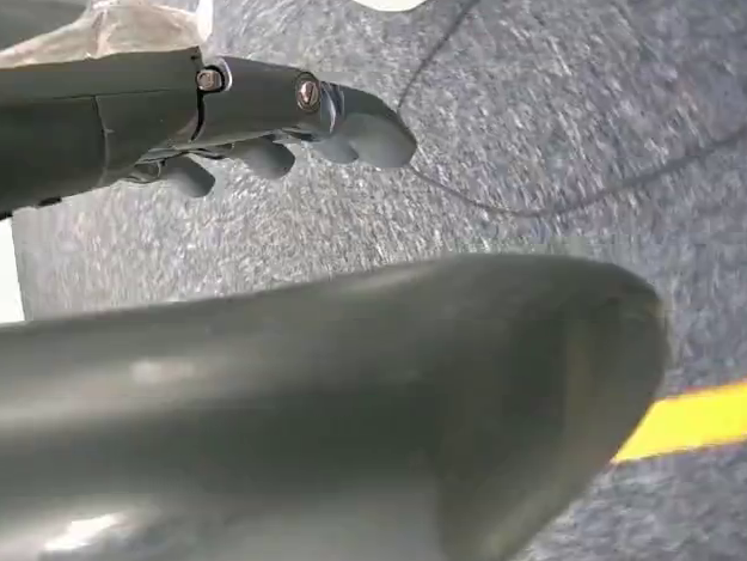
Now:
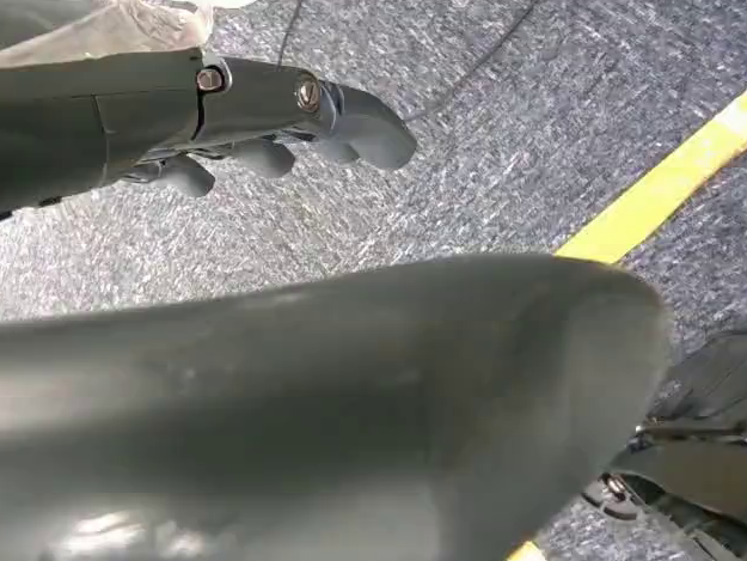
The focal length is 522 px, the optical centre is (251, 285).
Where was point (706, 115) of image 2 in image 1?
out of view
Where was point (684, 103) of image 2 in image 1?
out of view
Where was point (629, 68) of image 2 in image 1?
out of view
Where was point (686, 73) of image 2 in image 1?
out of view
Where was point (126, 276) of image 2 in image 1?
[161, 239]
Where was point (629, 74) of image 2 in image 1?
out of view
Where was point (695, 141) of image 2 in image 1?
out of view
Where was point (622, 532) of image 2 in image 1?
out of view
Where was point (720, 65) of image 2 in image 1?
out of view
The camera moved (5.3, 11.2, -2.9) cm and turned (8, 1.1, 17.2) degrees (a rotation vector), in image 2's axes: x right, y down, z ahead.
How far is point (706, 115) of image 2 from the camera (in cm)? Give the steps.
In image 1: out of view, so can't triangulate
Estimated depth ≈ 40.8 cm
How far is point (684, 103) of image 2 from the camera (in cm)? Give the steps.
In image 1: out of view, so can't triangulate
Estimated depth ≈ 41.6 cm
